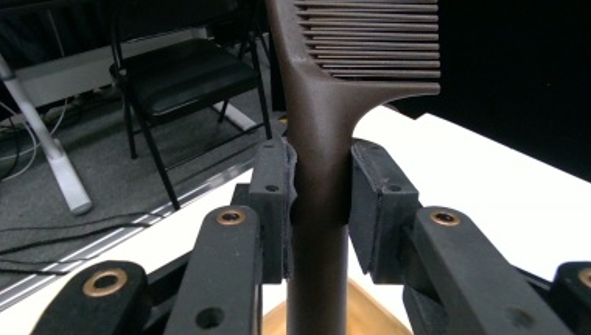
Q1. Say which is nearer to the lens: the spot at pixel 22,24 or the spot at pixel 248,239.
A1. spot at pixel 248,239

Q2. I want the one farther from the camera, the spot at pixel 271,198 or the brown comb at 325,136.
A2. brown comb at 325,136

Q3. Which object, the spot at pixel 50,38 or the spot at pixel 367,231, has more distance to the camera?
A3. spot at pixel 50,38

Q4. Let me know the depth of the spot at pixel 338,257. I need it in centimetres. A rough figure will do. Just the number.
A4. 11

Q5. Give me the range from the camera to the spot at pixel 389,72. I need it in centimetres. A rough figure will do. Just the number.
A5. 10

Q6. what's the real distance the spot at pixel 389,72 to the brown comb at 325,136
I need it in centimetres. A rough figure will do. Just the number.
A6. 3

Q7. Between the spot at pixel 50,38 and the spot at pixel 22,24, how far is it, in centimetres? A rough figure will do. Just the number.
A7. 10

